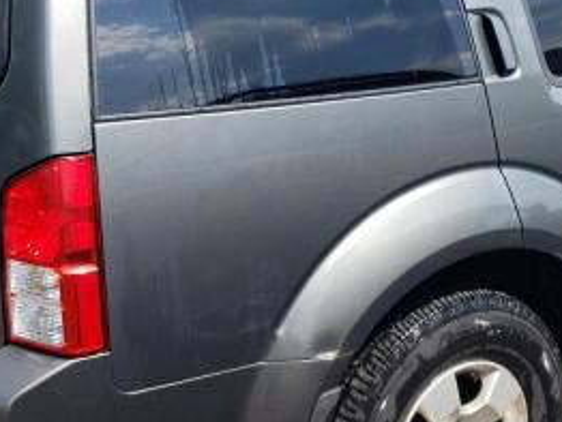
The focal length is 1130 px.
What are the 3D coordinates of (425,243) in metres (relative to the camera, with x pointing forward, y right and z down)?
(2.51, 0.33, 0.07)

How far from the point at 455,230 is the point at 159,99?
76cm

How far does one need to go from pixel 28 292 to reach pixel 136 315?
21 centimetres

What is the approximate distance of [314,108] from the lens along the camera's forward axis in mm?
2388

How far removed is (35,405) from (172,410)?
275 mm

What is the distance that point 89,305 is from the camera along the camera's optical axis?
2.19m

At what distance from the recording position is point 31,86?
2179 millimetres

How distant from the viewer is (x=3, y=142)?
2.22 metres

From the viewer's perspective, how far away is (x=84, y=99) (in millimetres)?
2166

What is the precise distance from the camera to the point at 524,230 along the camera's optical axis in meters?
2.71

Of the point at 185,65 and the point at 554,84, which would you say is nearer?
the point at 185,65

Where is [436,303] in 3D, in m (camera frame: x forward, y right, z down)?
(2.64, 0.37, 0.22)

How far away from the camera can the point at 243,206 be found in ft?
7.50

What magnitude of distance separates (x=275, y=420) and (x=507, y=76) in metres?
1.01

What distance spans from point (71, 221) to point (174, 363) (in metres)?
0.36

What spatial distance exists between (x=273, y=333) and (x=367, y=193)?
37 cm

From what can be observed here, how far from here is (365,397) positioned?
98.6 inches

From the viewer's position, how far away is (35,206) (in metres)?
2.18

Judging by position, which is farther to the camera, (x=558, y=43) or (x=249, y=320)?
(x=558, y=43)

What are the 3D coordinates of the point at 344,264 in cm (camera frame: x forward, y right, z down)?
(242, 14, 12)

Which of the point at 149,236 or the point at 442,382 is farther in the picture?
the point at 442,382
